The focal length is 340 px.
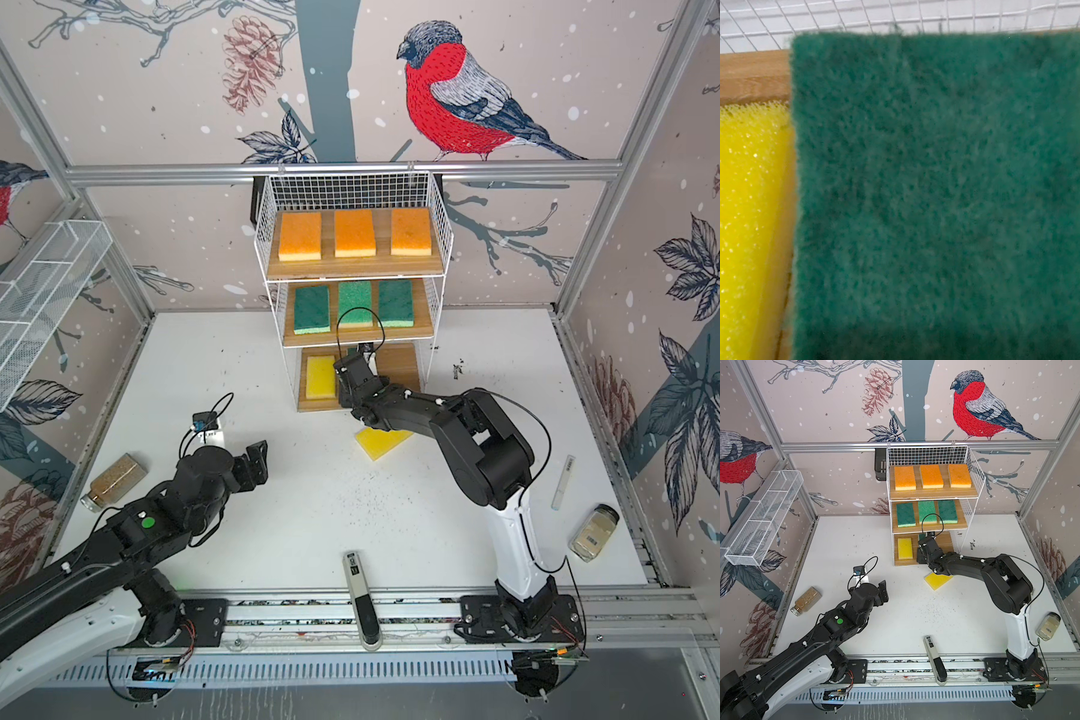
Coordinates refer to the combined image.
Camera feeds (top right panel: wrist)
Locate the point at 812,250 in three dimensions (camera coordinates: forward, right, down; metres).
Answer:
(0.077, -0.018, 0.014)

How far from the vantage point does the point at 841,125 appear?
78 mm

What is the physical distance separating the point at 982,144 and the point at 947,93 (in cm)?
1.3

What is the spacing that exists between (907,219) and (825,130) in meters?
0.026

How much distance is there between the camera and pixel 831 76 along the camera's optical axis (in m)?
0.079

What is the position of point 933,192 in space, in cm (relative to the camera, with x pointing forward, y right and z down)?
(7.4, 0.8, 0.3)

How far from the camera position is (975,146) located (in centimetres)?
7.3

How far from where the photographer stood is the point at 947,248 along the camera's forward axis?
7.3 cm

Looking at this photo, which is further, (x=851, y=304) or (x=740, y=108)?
(x=740, y=108)

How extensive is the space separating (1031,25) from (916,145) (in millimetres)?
130

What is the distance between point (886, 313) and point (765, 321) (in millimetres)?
70

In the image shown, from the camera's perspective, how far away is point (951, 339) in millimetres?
71

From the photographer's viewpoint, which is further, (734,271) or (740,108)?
(740,108)

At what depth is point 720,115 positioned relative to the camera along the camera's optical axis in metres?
0.153

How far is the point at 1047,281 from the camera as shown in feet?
0.227

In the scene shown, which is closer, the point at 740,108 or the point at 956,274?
the point at 956,274

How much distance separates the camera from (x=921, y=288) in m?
0.073
